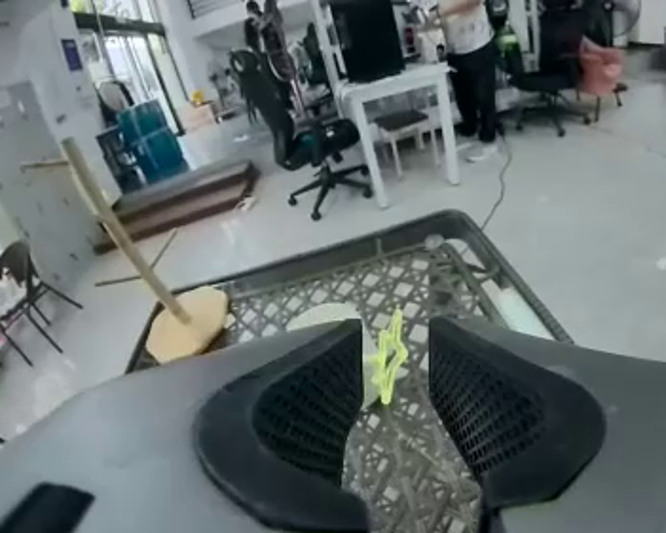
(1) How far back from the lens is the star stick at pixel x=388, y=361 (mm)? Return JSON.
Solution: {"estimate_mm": 357}
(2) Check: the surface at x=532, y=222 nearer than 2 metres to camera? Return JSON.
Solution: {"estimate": true}
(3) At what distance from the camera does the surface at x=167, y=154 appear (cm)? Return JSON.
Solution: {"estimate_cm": 336.8}
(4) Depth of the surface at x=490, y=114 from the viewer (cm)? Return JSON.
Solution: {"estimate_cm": 163.7}
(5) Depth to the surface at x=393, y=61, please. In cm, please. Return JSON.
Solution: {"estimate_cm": 130.0}
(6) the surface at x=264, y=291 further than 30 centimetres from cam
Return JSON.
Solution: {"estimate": true}
